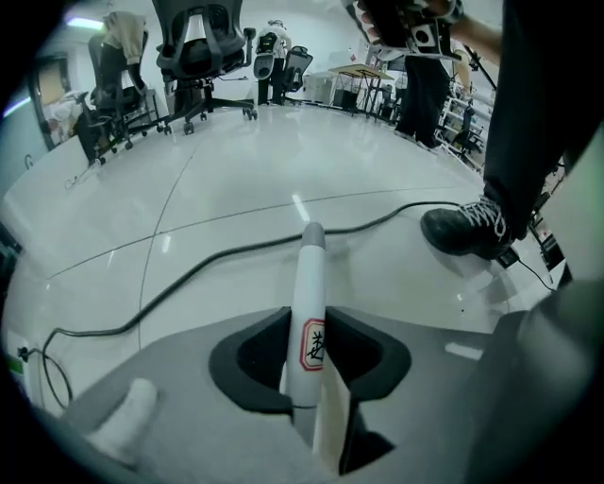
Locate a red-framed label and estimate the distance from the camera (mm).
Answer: x=313, y=343, 80 millimetres
